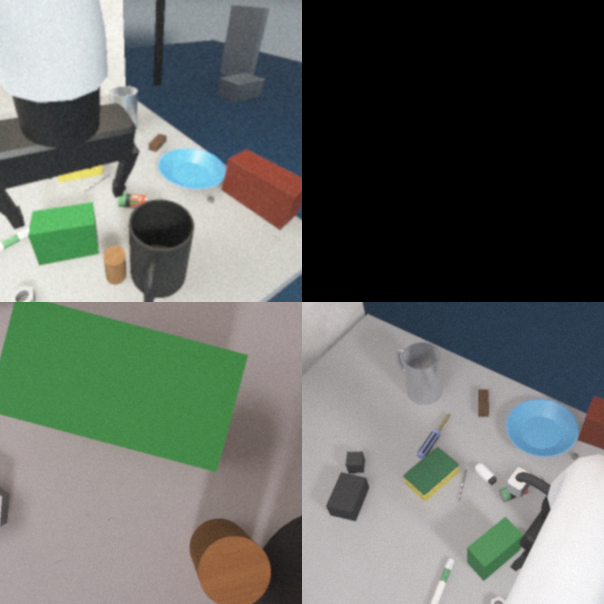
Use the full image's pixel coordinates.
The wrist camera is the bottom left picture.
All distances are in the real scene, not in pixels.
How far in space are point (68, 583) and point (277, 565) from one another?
10.4 cm

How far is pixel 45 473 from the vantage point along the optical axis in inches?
9.96

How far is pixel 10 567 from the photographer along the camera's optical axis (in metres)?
0.25

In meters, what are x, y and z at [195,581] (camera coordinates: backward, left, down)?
(-0.255, -0.022, 0.065)

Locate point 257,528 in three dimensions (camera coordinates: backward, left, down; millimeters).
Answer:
(-254, -54, 38)

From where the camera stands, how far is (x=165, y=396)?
18.3 centimetres

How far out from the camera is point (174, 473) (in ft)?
0.83

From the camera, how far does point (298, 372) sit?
252 mm

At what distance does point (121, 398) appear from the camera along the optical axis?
18.3 centimetres

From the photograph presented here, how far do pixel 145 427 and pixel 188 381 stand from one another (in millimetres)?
23

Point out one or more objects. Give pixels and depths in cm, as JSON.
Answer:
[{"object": "block", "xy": [116, 383], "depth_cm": 18.3}, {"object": "cylinder", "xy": [228, 564], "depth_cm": 20.9}]

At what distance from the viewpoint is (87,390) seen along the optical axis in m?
0.18

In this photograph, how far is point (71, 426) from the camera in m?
0.18
